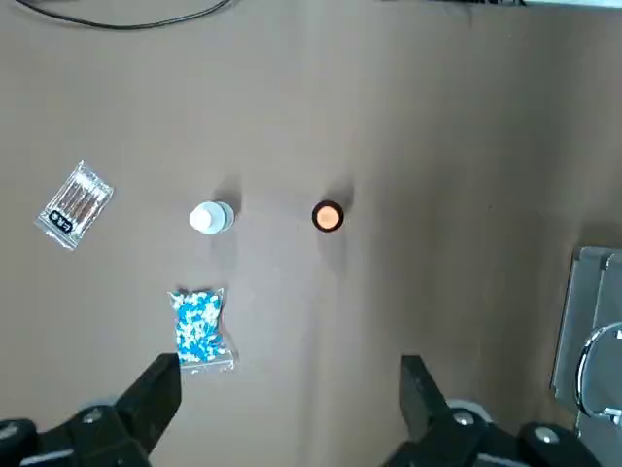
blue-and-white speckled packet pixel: column 200, row 326
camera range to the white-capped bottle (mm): 510
